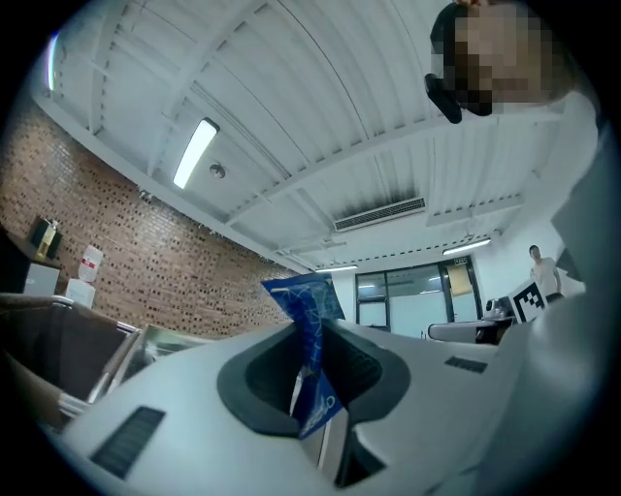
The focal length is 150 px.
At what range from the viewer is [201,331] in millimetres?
2426

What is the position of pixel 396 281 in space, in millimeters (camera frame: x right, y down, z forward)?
(3255, 1265, 5095)

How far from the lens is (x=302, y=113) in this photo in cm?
142.8

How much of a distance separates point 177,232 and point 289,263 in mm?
3560

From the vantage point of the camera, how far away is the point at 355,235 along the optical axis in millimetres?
3317

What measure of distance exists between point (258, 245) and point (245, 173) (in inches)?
90.69

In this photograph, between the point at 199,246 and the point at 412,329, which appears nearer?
the point at 199,246

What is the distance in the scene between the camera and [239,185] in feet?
8.42

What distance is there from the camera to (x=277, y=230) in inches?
153.01

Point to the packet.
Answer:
(311, 329)

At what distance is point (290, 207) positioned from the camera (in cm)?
307.9

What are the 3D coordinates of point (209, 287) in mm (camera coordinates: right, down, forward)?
(-2254, 861, 2818)

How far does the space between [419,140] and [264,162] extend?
2.35m

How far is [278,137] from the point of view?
1723 millimetres

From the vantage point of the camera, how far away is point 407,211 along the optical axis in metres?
2.33

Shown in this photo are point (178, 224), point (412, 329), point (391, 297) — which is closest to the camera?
point (178, 224)

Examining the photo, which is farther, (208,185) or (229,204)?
(229,204)

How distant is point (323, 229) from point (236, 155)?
8.083 ft
